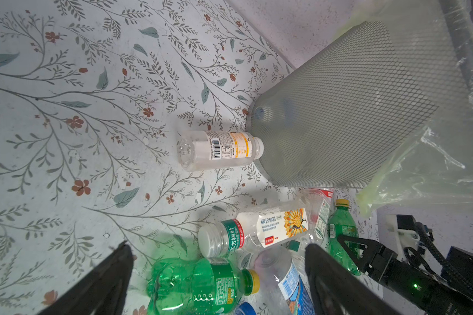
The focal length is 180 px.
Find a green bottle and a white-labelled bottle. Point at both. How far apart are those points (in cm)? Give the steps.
Green bottle: pixel (204, 286), depth ≈ 22.0 cm
White-labelled bottle: pixel (208, 150), depth ≈ 25.8 cm
Difference across the image ≈ 15.3 cm
Depth difference = 25.8 - 22.0 = 3.8 cm
Straight-line distance = √(difference across the image² + depth difference²) = √(15.3² + 3.8²) = 15.8 cm
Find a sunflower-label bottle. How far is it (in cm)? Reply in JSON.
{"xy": [271, 224], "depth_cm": 28.9}
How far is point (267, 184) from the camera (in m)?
0.391
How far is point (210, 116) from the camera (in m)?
0.341
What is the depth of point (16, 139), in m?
0.195
